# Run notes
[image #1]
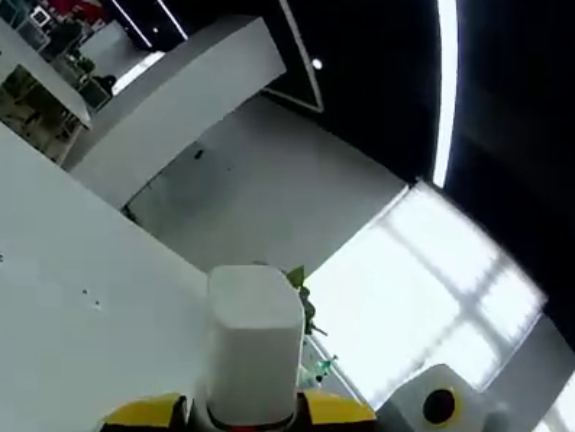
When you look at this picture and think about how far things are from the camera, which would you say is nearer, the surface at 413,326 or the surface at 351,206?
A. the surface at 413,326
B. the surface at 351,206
A.
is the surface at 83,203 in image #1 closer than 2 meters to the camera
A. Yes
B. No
A.
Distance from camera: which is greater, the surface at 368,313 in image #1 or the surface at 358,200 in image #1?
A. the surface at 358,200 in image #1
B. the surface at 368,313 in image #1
A.
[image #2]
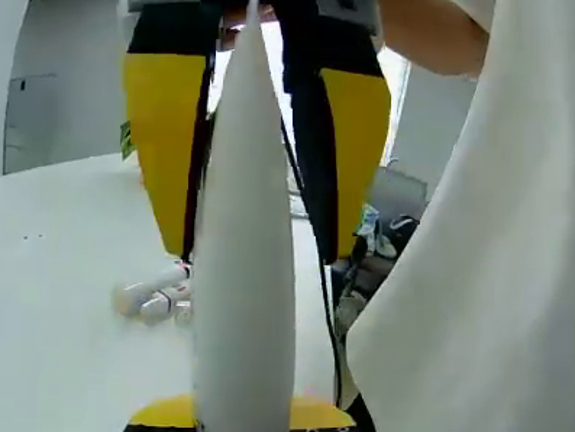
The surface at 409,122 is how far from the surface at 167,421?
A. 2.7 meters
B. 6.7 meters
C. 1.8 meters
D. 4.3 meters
A.
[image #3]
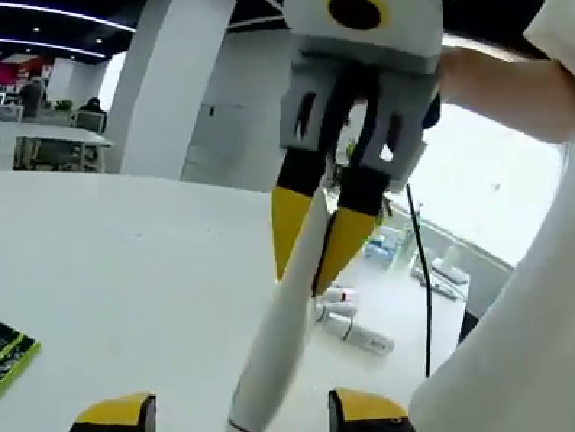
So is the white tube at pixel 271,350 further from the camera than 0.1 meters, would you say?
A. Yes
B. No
A.
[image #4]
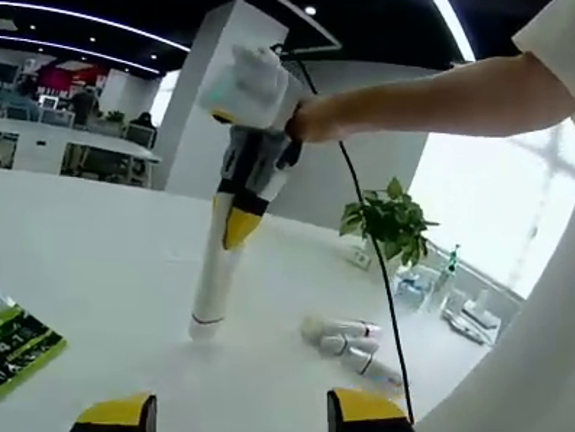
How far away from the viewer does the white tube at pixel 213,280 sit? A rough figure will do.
0.3 meters
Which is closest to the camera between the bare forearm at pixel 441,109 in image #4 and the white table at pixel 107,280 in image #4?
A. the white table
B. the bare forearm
B.
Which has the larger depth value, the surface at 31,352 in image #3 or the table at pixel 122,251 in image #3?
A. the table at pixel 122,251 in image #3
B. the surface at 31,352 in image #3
A.
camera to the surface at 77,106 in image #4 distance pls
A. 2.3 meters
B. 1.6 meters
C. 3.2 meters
C.
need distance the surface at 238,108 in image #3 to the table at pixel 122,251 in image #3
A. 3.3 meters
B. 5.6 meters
A.
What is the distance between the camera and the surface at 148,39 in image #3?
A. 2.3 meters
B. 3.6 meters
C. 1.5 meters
A.
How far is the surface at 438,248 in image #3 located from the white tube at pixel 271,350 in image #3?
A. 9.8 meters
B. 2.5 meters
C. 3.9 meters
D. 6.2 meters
B.
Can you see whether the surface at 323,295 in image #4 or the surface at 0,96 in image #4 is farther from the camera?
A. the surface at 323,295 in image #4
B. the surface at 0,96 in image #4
B.
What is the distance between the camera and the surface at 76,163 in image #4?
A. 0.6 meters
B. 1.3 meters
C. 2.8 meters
C.
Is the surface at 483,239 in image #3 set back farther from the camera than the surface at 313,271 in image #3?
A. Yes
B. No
A.
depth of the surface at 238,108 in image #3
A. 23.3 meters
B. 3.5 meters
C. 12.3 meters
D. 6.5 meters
B.
